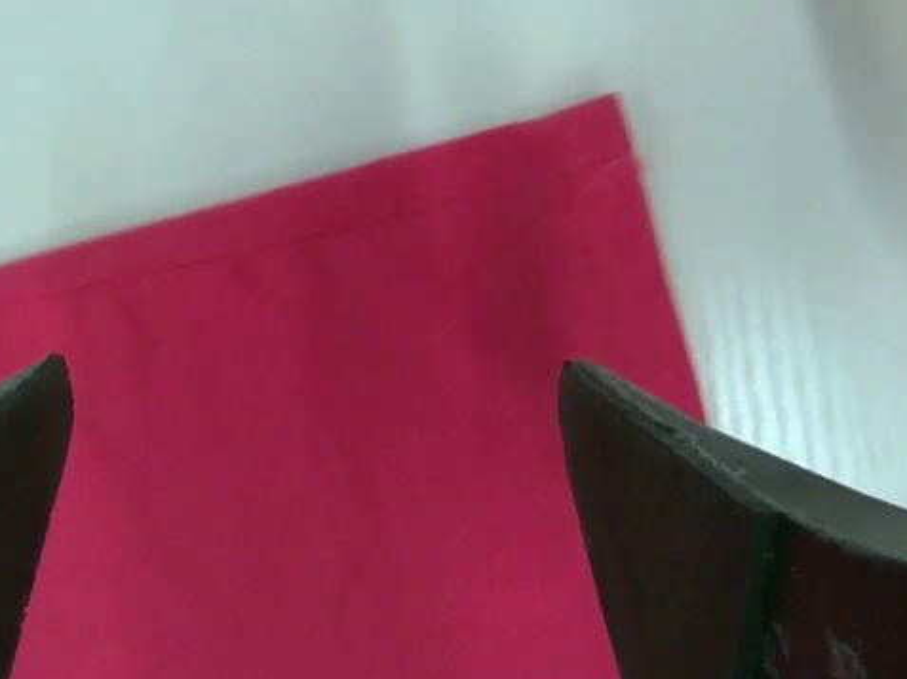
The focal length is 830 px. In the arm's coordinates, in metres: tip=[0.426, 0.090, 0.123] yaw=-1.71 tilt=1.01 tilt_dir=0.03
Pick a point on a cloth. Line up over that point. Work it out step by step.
Cloth: at (314, 558)
Where the gripper would land: (407, 372)
Offset right in the picture ≈ -0.030 m
Offset up in the picture ≈ -0.057 m
Picture right, in the arm's axes = (cos(yaw), sin(yaw)) = (cos(-1.71), sin(-1.71)) = (-0.139, -0.990)
Picture up, in the arm's axes = (-sin(yaw), cos(yaw)) = (0.990, -0.139)
Move = offset right · picture right + offset up · picture up = -0.030 · (-0.139, -0.990) + (-0.057) · (0.990, -0.139) = (-0.052, 0.038) m
Target = tip + move = (0.426, 0.090) + (-0.052, 0.038) = (0.374, 0.128) m
Length of the move = √((-0.052)² + 0.038²) = 0.064 m
Already lined up (within 0.02 m)? 0.064 ≥ 0.02, so no
